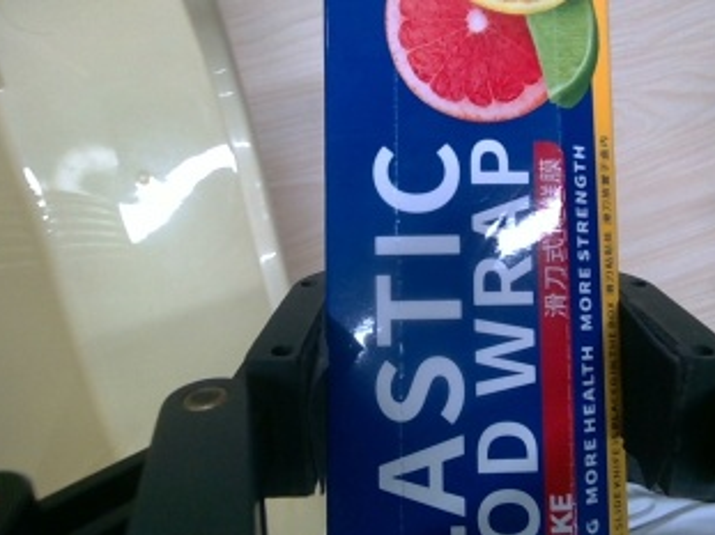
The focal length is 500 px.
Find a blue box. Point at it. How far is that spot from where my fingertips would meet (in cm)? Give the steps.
Where the fingertips would meet: pixel (461, 308), depth ~ 11.4 cm
Blue box: pixel (465, 311), depth ~ 8.4 cm
Ahead = object depth - fingertip depth = 8.4 - 11.4 = -3.0 cm
Right of the fingertips ~ -0.2 cm
Down from the fingertips ~ -0.2 cm
Total distance = sqrt(ahead**2 + right**2 + down**2) = sqrt((-3.0)**2 + (-0.2)**2 + (-0.2)**2) = 3.0 cm
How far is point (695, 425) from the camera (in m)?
0.07
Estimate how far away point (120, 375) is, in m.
0.33
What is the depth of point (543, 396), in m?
0.08
